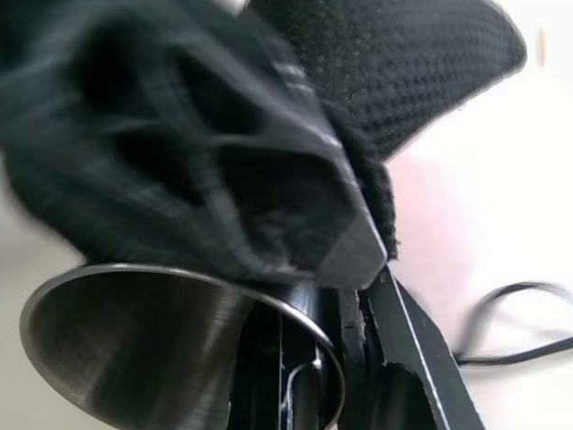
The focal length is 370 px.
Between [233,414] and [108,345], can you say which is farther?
[108,345]

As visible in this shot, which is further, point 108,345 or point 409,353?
point 108,345

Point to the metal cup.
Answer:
(148, 363)

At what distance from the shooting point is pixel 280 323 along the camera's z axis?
2.56 inches

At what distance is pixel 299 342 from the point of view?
63mm

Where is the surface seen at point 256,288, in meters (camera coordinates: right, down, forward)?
(-0.005, 0.013, 0.063)

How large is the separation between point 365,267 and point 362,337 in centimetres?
1.2

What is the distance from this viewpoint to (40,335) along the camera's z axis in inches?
2.58

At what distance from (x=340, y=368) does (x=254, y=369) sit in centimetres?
1.5

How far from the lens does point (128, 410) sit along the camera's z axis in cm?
8.2

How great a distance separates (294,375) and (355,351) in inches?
0.46

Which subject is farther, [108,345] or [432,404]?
[108,345]

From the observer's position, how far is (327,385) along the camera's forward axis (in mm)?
63

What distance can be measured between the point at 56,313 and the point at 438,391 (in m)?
0.068

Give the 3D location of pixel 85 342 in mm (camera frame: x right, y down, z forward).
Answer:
(-43, 27, 76)

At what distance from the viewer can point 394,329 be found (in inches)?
2.45

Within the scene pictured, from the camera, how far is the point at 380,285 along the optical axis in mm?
68

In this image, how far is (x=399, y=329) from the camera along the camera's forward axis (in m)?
0.062
